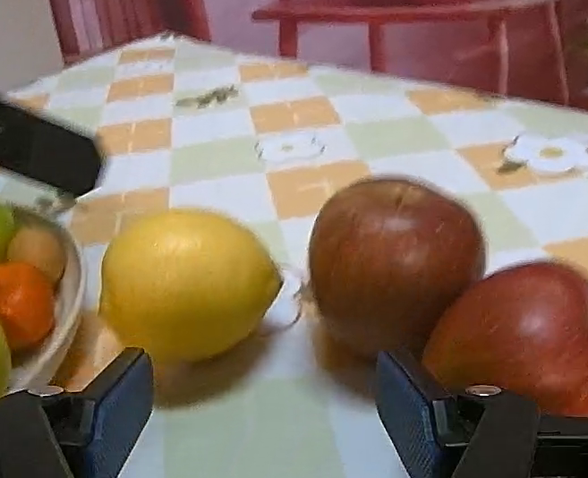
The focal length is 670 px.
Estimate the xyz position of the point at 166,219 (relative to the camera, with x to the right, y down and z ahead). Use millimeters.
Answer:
(-45, -7, 232)

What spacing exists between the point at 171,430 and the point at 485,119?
293 millimetres

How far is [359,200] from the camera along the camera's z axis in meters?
0.223

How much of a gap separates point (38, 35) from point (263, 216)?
0.983 metres

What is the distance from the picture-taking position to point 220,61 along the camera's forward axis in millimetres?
578

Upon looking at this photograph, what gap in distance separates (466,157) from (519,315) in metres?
0.215

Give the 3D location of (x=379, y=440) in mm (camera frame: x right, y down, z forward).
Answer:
(27, 64, 205)

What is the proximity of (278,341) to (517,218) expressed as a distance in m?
0.134

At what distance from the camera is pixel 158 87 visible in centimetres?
52.6

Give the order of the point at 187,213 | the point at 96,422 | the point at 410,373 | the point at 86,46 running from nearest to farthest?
the point at 96,422, the point at 410,373, the point at 187,213, the point at 86,46

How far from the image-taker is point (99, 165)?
186 millimetres

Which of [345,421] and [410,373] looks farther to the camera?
[345,421]

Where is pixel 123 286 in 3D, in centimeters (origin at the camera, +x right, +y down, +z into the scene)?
(-5.8, 1.7, 22.1)

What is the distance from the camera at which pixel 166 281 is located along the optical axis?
21.7 centimetres

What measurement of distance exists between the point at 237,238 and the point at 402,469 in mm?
95

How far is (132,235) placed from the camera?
9.09 inches

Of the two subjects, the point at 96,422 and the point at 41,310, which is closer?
the point at 96,422

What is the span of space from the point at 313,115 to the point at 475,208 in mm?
159

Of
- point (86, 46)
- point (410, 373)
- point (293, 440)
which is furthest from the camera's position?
point (86, 46)

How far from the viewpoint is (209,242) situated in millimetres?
224

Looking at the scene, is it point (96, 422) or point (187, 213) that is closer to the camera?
point (96, 422)

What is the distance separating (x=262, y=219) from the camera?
1.084ft

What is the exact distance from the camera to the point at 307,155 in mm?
390
